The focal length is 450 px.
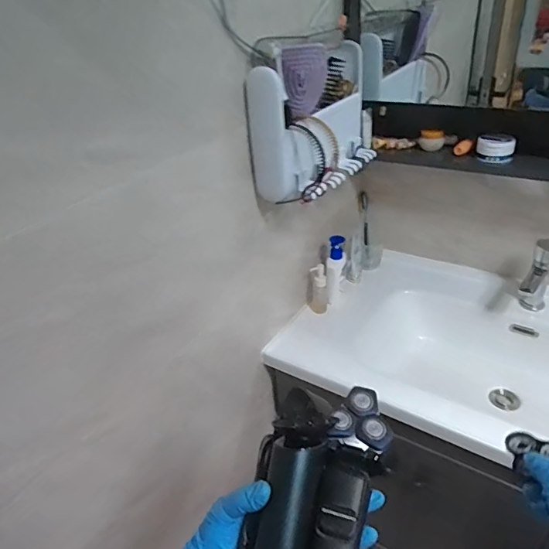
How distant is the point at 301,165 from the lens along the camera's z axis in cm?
79.9

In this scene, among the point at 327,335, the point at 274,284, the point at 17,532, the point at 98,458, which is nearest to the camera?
the point at 17,532

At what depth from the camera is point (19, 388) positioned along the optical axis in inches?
20.72

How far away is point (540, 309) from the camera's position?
3.377 ft

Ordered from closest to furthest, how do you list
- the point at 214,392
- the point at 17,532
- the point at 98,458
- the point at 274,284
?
the point at 17,532 → the point at 98,458 → the point at 214,392 → the point at 274,284

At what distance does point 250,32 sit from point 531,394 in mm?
918

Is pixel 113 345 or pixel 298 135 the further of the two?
pixel 298 135

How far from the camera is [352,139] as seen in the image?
94.5 cm

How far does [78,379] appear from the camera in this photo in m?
0.585

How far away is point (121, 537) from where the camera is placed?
73.3 centimetres

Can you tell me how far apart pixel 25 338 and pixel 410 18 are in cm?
113.5

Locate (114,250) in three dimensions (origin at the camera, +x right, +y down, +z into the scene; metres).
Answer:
(-0.209, -0.032, 0.594)

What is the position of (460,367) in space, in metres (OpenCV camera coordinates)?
(0.438, 0.219, 1.070)

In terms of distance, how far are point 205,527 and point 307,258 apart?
0.727 meters

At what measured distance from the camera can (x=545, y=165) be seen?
0.944m

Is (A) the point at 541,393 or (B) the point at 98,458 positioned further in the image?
(A) the point at 541,393

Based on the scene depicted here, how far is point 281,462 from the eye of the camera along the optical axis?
354 mm

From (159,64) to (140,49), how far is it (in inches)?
1.51

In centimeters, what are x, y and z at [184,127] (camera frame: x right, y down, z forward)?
(-12.8, -20.9, 64.7)

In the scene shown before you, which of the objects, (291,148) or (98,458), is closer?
(98,458)

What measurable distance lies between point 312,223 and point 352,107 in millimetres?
261

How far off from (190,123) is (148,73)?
0.108 m

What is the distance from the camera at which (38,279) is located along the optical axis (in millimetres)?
502
